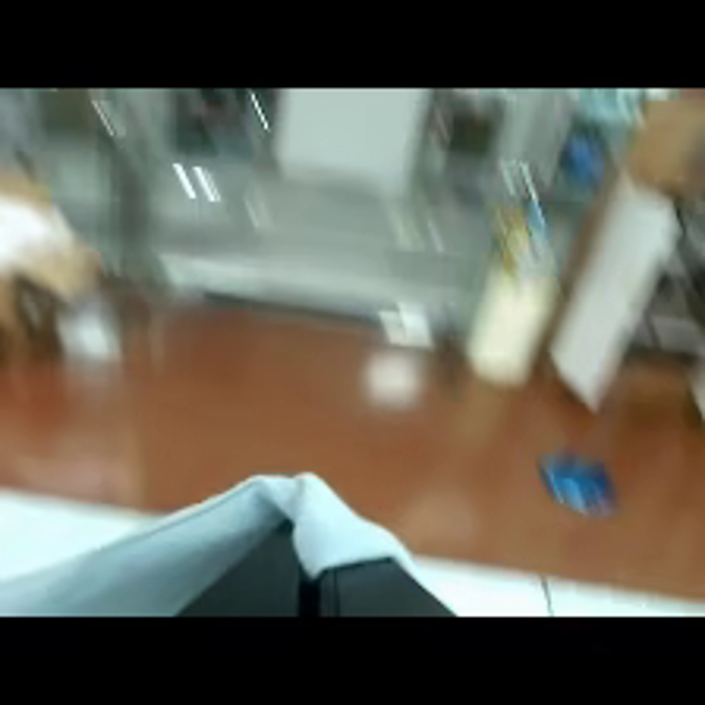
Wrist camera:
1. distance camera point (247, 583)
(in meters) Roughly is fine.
0.14 meters
